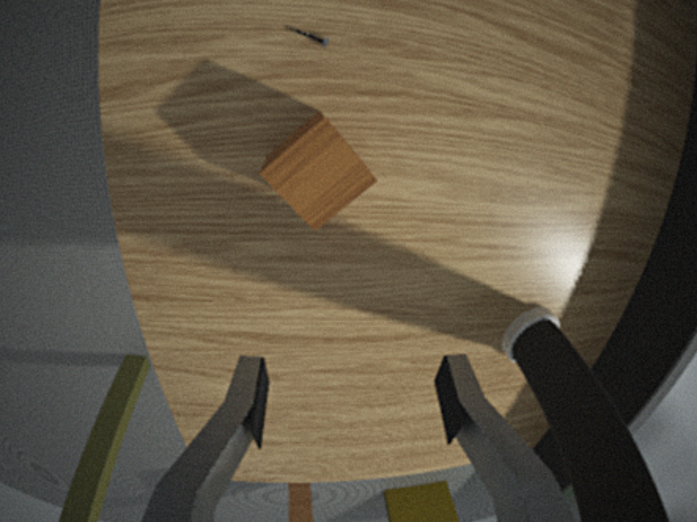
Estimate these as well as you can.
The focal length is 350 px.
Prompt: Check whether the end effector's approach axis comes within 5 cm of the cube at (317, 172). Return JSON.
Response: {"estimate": true}

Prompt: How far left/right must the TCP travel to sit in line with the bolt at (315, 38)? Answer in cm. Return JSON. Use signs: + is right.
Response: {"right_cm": -2.1}

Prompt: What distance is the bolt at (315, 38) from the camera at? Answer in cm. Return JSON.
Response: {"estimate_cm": 24.4}

